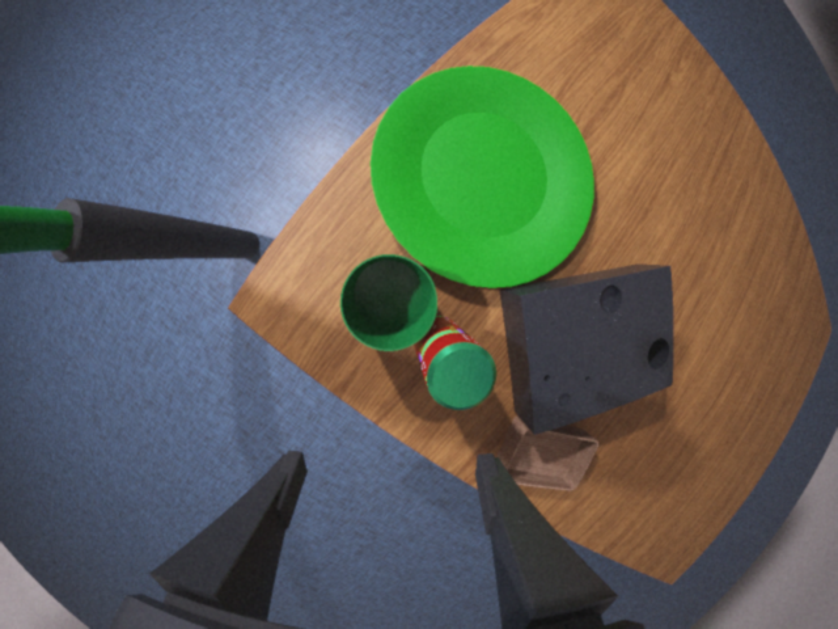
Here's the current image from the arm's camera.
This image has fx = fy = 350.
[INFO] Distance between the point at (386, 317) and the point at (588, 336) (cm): 21.0
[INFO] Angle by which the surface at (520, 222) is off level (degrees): 2
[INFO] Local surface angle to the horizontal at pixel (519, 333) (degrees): 89
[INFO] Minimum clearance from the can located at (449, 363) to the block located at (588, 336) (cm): 5.1
